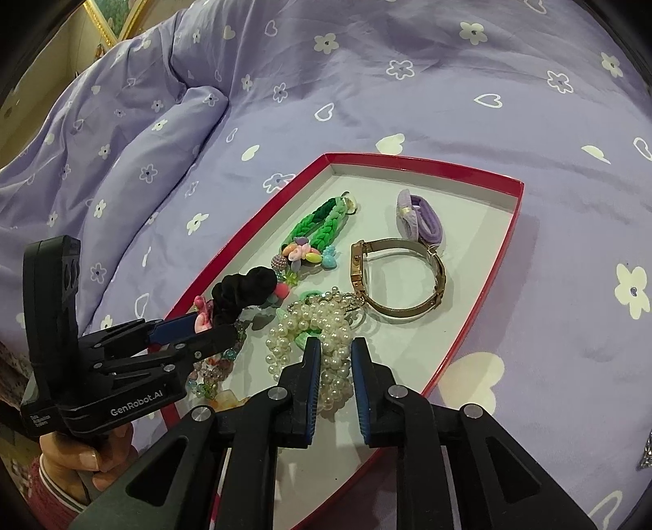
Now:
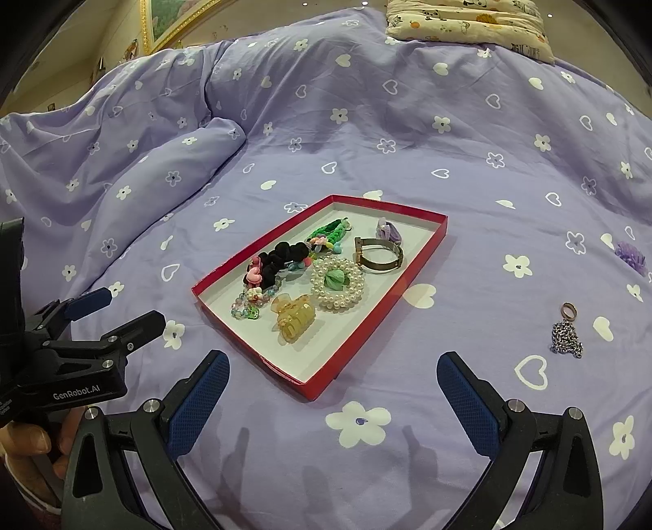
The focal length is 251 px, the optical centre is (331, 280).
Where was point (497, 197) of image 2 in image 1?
[581, 142]
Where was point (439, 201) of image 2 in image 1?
[498, 147]
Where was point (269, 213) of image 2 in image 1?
[246, 197]
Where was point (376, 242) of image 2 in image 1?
[396, 244]
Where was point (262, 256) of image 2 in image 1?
[216, 290]
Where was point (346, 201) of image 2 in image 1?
[348, 161]
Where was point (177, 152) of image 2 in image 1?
[148, 143]
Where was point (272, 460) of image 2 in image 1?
out of view
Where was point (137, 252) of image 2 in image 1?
[124, 273]
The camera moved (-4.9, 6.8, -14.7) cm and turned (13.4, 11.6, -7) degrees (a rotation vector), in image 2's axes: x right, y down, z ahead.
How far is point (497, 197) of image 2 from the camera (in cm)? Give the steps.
Same point in image 1: (581, 142)
Lens distortion: too large to triangulate
Estimated depth ≈ 34.8 cm
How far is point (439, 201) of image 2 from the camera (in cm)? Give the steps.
Same point in image 1: (498, 147)
Lens distortion: too large to triangulate
Estimated depth ≈ 37.7 cm
